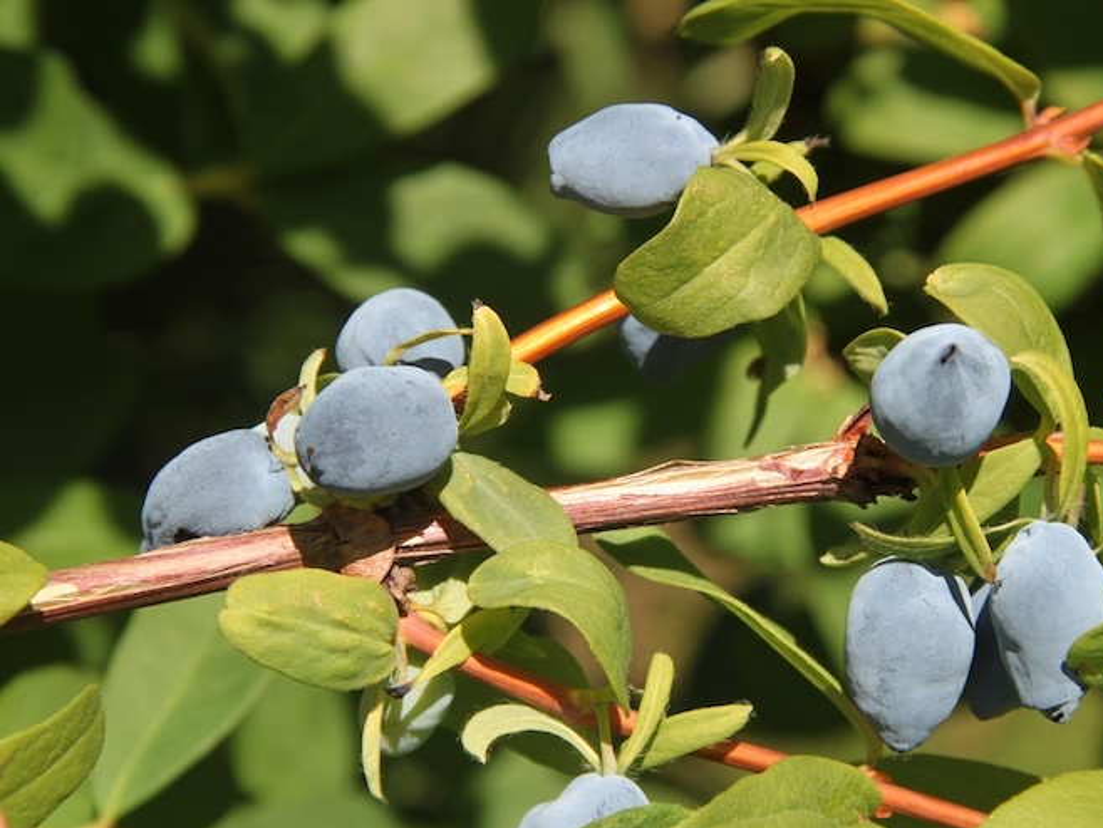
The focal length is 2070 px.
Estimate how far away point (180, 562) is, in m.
0.200
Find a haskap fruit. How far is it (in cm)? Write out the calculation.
Pixel: (1046, 612)
Edges: (1043, 713), (1051, 522)
Size in the image = sqrt((1051 - 1043)^2 + (713 - 522)^2) = 191 px
Real size: about 1.8 cm
Depth = focal length * real size / size in the image = 2070 * 1.8 / 191 = 19.5 cm
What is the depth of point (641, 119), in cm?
21.3
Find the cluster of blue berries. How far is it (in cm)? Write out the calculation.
Pixel: (939, 605)
Edges: (946, 324), (979, 716)
Size in the image = sqrt((979 - 946)^2 + (716 - 324)^2) = 393 px
Real size: about 3.8 cm
Depth = focal length * real size / size in the image = 2070 * 3.8 / 393 = 20.0 cm
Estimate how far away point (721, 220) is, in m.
0.195
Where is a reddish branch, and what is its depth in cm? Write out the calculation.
Pixel: (627, 721)
Edges: (401, 636), (974, 827)
Size in the image = sqrt((974 - 401)^2 + (827 - 636)^2) = 604 px
Real size: about 6.0 cm
Depth = focal length * real size / size in the image = 2070 * 6.0 / 604 = 20.6 cm
